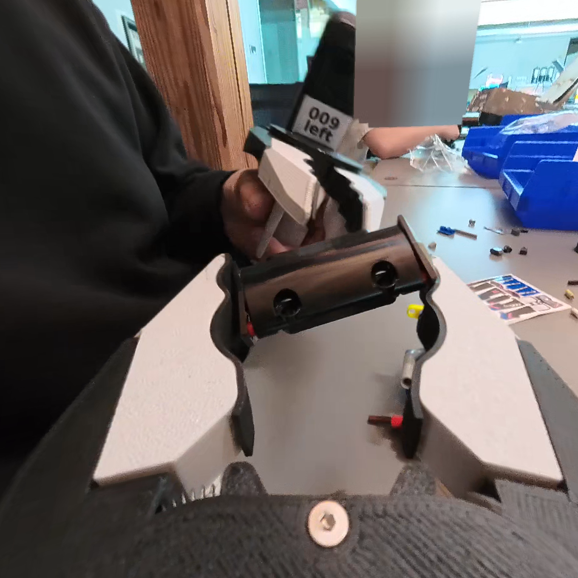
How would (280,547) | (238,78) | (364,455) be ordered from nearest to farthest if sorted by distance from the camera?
(280,547), (364,455), (238,78)

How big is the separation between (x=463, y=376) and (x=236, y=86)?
94.3cm

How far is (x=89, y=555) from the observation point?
5.4cm

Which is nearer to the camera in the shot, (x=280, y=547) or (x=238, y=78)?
(x=280, y=547)

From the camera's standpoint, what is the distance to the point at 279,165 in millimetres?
162

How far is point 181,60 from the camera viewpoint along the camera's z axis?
0.774 m

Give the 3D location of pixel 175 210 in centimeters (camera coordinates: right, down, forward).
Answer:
(-11.2, -8.1, 36.4)

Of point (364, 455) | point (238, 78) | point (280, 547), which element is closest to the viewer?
point (280, 547)

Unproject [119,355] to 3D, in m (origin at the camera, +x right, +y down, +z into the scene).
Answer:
(-0.040, 0.016, 0.088)

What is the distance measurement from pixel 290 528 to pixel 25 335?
211 millimetres

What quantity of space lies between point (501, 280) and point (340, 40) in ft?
0.984

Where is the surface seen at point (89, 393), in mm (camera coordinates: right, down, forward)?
(-42, 22, 79)

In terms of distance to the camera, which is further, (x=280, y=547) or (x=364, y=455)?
(x=364, y=455)

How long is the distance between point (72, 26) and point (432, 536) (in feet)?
1.212

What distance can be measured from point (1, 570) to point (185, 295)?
2.64 inches

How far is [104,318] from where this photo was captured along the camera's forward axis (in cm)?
24.4

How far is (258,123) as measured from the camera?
1.615m

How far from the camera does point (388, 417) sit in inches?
8.54

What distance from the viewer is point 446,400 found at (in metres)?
0.069

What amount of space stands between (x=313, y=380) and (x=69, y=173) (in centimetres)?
22.3

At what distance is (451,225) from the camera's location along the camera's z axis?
0.527 metres

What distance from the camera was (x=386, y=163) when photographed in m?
1.053
